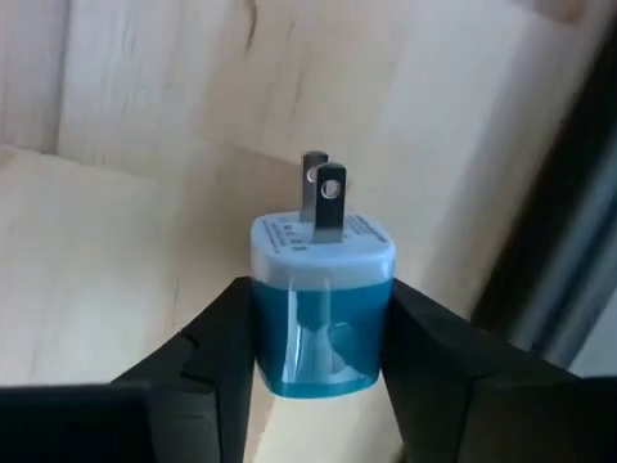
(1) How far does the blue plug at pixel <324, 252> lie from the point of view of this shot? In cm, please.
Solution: Approximately 9.0 cm.
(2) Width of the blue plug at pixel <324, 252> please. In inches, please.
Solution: It's about 1.2 in across.
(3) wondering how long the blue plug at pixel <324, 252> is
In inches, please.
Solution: Somewhere around 2.2 in.
